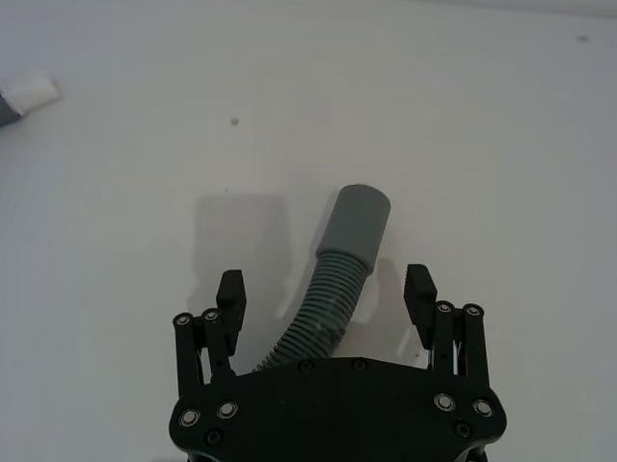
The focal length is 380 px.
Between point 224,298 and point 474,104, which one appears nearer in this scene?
point 224,298

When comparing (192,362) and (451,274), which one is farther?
(451,274)

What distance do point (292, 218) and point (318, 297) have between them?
0.066 meters

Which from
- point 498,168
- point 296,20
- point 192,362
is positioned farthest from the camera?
point 296,20

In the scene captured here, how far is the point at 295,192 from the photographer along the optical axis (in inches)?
8.93

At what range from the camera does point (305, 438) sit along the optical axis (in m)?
0.095

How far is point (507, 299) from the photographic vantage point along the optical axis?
0.203 metres

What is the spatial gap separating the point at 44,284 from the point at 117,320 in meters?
0.046

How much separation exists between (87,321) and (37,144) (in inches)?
5.00

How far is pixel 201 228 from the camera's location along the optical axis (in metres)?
0.214

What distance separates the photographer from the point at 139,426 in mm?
171

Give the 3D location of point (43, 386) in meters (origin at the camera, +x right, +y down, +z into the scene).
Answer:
(-0.125, 0.073, 0.176)

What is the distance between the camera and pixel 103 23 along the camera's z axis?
298mm

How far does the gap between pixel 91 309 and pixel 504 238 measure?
229mm

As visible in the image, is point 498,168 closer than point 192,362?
No

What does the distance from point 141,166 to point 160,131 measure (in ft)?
0.095

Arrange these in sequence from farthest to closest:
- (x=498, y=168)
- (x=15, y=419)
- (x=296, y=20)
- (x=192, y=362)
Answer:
(x=296, y=20), (x=498, y=168), (x=15, y=419), (x=192, y=362)

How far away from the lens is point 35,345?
0.602ft

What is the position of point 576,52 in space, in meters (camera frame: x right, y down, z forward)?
(0.209, -0.140, 0.294)

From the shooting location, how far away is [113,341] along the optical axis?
0.610 feet

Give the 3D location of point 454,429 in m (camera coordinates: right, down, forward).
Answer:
(0.037, 0.052, 0.097)

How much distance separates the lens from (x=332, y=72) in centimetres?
27.6

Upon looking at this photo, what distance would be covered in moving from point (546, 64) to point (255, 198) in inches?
9.69
